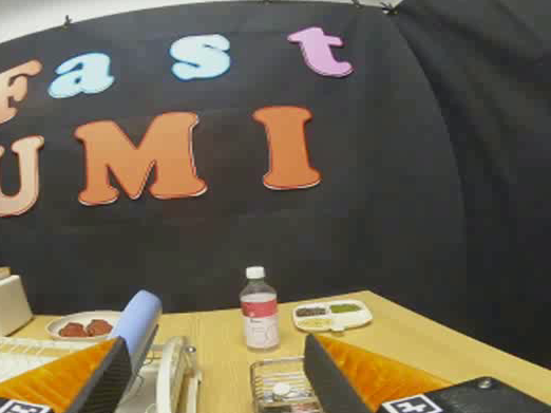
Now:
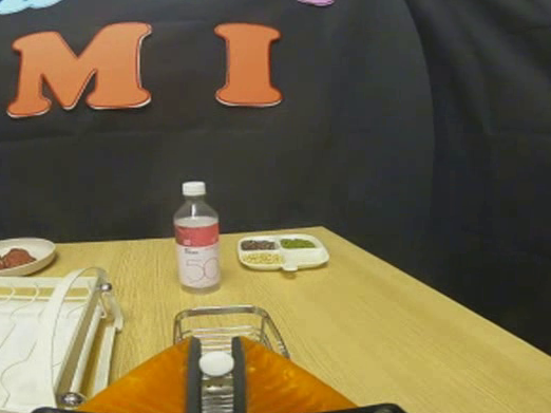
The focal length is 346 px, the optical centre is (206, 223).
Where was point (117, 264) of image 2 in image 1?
[191, 332]
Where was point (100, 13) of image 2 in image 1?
[148, 100]
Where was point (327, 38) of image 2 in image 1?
[352, 110]
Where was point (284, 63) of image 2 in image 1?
[318, 143]
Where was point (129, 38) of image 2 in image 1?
[180, 129]
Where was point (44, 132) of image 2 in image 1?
[114, 219]
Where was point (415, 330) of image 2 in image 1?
[442, 368]
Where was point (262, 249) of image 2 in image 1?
[314, 315]
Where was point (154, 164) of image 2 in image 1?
[214, 246]
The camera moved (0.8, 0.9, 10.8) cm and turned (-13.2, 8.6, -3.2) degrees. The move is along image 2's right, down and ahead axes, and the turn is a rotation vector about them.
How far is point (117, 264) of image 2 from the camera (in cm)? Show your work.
Match in image 1: (191, 332)
Lens distortion: too large to triangulate
Depth ≈ 59.1 cm
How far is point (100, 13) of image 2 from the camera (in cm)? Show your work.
Match in image 1: (148, 100)
Lens distortion: too large to triangulate
Depth ≈ 64.9 cm
